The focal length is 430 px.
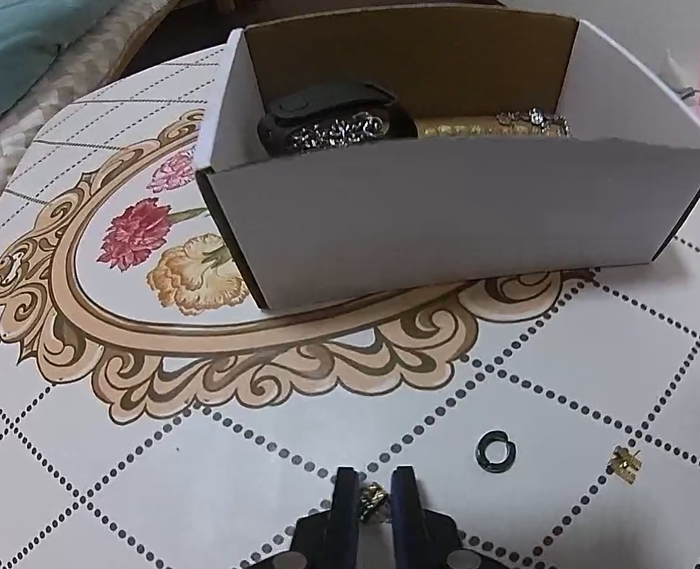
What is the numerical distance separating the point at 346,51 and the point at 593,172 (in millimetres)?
133

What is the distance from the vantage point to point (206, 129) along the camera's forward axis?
117mm

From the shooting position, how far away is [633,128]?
157mm

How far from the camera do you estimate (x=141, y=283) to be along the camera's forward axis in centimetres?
18.0

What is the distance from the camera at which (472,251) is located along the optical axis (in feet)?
0.483

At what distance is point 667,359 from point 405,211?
0.122 meters

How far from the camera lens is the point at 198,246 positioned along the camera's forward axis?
0.187 m

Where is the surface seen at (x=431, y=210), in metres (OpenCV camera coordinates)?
(0.025, -0.023, 0.128)

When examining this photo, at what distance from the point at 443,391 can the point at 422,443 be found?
0.064 feet

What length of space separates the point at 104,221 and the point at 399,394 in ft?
0.613

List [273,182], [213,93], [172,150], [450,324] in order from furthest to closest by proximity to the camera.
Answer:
[172,150], [450,324], [213,93], [273,182]

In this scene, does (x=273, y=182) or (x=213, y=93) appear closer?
(x=273, y=182)

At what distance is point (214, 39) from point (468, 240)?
179.2 centimetres

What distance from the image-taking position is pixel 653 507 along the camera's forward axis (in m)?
0.104

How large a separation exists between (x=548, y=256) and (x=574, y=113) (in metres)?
0.114

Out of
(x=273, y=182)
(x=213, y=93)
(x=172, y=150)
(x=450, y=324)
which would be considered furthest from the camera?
(x=172, y=150)

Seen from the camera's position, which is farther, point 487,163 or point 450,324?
point 450,324

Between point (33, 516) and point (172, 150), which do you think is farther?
point (172, 150)

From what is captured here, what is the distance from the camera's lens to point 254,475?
5.00 inches

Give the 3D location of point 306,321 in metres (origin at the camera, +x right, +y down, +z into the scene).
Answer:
(-0.016, 0.014, 0.158)

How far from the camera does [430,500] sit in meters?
0.118

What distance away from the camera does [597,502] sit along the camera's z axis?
0.109 meters

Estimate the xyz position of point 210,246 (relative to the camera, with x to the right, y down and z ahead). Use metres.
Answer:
(-0.063, -0.019, 0.187)
